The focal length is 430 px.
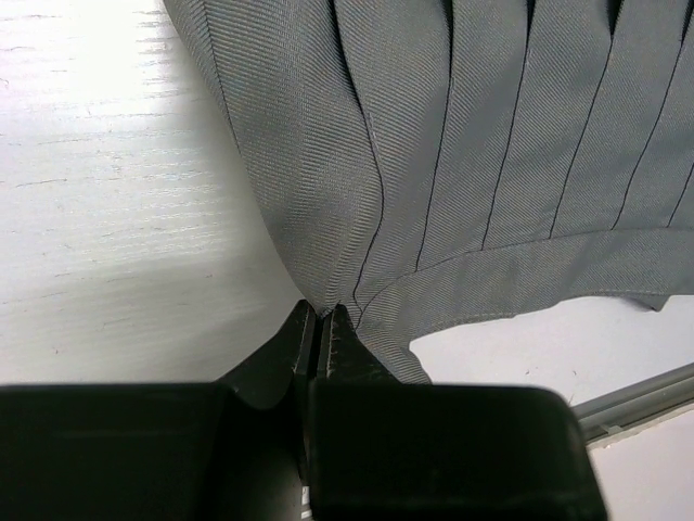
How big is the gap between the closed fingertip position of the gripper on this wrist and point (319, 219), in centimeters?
3.3

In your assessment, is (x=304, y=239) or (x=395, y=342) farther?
(x=395, y=342)

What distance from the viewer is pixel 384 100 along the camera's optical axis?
0.143 m

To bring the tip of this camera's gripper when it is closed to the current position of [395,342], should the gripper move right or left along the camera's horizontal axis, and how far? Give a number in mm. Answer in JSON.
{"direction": "right", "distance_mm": 32}

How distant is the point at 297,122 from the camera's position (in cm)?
13.7

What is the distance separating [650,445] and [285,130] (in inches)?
13.58

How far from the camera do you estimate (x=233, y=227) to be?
6.97 inches

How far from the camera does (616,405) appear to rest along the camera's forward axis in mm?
293

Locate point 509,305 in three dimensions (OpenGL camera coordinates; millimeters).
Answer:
(89, -21, -223)

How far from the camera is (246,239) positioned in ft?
0.590

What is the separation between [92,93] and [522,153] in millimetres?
168

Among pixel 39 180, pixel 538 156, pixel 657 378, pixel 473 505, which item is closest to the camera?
pixel 473 505

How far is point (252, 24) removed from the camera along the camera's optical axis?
121mm

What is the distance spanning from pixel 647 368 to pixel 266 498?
1.073ft

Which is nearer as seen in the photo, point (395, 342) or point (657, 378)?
point (395, 342)

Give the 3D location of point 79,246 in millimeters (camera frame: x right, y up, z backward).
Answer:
(-98, 7, -160)

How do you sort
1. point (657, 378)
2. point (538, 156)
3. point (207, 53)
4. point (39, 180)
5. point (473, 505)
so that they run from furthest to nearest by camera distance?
1. point (657, 378)
2. point (538, 156)
3. point (39, 180)
4. point (207, 53)
5. point (473, 505)

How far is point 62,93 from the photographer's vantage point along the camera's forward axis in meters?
0.147

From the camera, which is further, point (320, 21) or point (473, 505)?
point (320, 21)

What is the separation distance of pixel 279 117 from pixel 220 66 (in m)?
0.022

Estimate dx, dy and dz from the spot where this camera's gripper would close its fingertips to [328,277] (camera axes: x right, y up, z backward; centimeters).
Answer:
(0.1, 1.2, -0.5)

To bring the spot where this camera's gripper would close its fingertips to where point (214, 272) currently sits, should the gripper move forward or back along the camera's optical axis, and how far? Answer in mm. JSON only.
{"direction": "forward", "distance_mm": 30}

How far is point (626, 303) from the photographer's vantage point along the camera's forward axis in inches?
10.64

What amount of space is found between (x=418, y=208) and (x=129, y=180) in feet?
0.366

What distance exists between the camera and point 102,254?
163 mm

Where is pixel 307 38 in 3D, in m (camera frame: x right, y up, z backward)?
(-0.010, 0.069, -0.129)

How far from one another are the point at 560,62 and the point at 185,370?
0.655 ft
